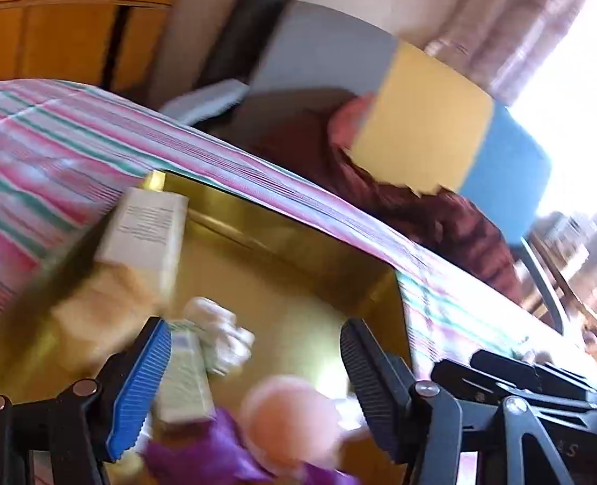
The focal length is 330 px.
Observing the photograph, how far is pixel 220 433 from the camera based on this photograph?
160 mm

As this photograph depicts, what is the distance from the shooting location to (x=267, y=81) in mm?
946

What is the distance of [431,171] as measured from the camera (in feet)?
3.263

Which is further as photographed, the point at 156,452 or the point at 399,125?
the point at 399,125

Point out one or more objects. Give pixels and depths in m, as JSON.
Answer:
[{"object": "pale green-and-white carton", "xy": [184, 375], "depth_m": 0.181}, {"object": "crumpled white wad", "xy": [222, 331], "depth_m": 0.218}, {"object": "white printed box", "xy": [146, 235], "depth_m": 0.225}, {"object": "gold tray", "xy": [304, 255], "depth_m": 0.353}]

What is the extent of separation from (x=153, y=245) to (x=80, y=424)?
7.10 inches

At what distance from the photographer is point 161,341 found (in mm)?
102

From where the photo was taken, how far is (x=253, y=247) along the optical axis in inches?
13.80

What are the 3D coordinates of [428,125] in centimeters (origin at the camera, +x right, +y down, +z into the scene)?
(42.3, -36.1, 94.6)

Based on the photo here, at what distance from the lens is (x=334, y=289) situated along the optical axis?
0.357m

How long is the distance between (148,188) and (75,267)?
4.49 inches

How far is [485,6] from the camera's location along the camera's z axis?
0.834 metres

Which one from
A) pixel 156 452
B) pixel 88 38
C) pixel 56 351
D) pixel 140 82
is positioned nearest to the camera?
pixel 156 452

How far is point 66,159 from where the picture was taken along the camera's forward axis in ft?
1.074

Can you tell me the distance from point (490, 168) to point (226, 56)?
97.3cm

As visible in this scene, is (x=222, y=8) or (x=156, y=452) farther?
(x=222, y=8)

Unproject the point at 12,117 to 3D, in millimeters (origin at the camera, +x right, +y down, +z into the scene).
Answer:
(-430, -193, 334)

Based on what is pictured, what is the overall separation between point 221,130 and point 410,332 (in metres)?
0.940
